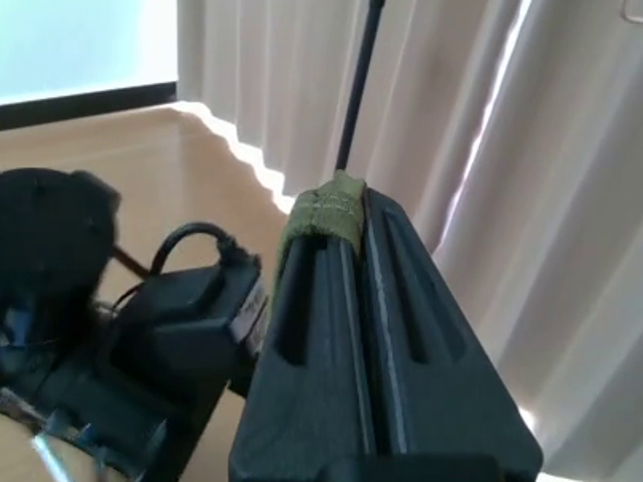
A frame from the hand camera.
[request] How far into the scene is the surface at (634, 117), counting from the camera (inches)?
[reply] 27.7in
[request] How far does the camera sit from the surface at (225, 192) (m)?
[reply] 1.584m
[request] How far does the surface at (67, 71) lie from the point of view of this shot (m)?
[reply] 1.781m
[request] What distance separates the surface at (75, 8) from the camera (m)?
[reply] 1.668m
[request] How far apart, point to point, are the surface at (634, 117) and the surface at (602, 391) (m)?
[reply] 0.485m
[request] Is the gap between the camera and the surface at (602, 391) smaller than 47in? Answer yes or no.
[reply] yes
